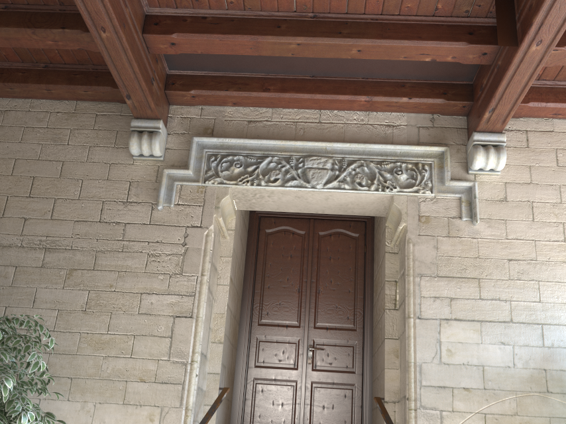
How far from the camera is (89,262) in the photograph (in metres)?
3.81

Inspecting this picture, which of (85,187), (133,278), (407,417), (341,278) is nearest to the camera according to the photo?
(407,417)

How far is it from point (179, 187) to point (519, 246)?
2263mm

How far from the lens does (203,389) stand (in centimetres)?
377

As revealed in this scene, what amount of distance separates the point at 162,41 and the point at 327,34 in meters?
0.98

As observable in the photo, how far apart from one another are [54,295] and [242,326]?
159 centimetres

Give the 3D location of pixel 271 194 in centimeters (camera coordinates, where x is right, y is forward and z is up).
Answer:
(-8, 403, 12)

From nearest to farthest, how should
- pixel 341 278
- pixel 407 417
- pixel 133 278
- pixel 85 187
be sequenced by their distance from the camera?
pixel 407 417
pixel 133 278
pixel 85 187
pixel 341 278

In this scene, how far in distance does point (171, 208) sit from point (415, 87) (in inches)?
72.4

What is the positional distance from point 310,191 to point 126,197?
124 centimetres

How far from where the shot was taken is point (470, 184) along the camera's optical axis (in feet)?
12.7

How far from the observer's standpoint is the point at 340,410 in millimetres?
4527

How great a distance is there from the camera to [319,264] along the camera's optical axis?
16.4 ft

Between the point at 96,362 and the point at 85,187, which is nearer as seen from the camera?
the point at 96,362

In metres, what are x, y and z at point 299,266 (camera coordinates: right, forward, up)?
(0.14, 4.98, -0.47)

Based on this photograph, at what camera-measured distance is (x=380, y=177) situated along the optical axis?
3920 mm

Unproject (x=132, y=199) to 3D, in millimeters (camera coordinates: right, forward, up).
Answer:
(-1010, 3962, 86)

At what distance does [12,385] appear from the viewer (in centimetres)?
279

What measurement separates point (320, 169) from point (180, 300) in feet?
4.15

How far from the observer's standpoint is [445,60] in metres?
3.56

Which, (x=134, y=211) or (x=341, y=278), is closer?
(x=134, y=211)

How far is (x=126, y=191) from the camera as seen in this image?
3.99 meters

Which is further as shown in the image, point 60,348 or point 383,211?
point 383,211
